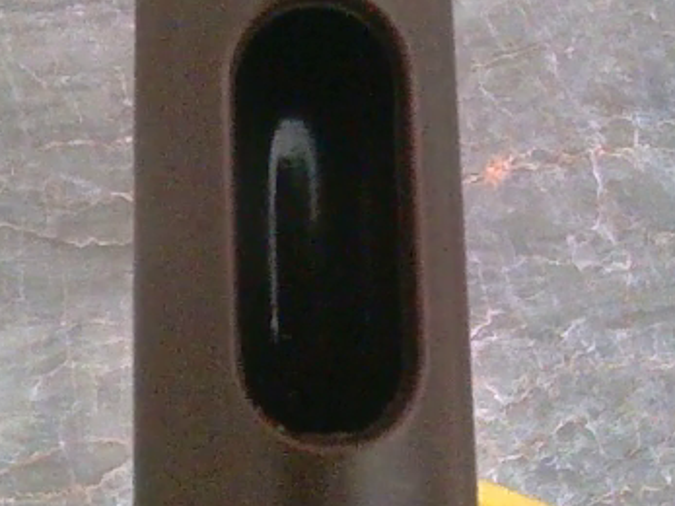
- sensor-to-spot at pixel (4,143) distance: 30.0cm.
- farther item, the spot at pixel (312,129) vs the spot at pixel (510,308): The spot at pixel (510,308).
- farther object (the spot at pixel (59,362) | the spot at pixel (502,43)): The spot at pixel (502,43).
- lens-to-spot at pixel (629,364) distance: 38.2cm.
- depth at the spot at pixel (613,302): 38.8cm.
